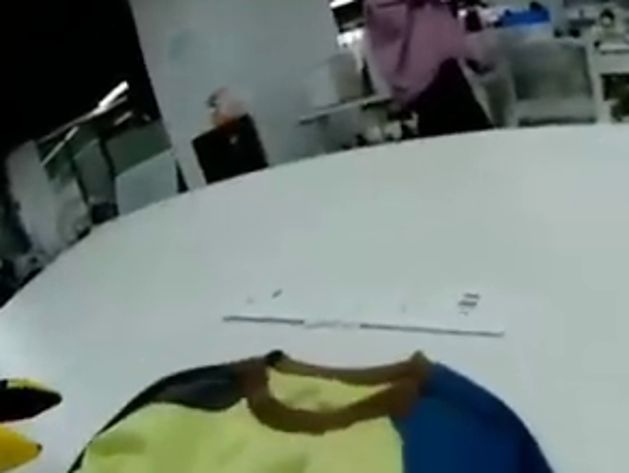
Prompt: Tell me the depth offset from the strip located at x=361, y=310 to the spot at x=477, y=39.
Response: About 165.1 cm.

Prompt: Estimate the extra distance from the camera to the spot at x=514, y=153 compared with the spot at x=189, y=336.
Response: About 18.8 cm.

Prompt: Looking from the camera, how much further away is the spot at x=348, y=82 than the spot at x=342, y=274?
Response: About 206.9 cm.

Prompt: How far does the strip located at x=361, y=310 sit from the spot at x=477, y=39?
Response: About 207.6 cm.

Prompt: Let me know the depth of the spot at x=617, y=175.
Response: About 45.5 cm.

Prompt: Judging from the image, how far is the spot at x=348, y=82 from the spot at x=189, y=336?
Response: About 229.0 cm.

Prompt: Compute the depth of the spot at x=200, y=130 in camera coordinates.
Response: About 303.6 cm.

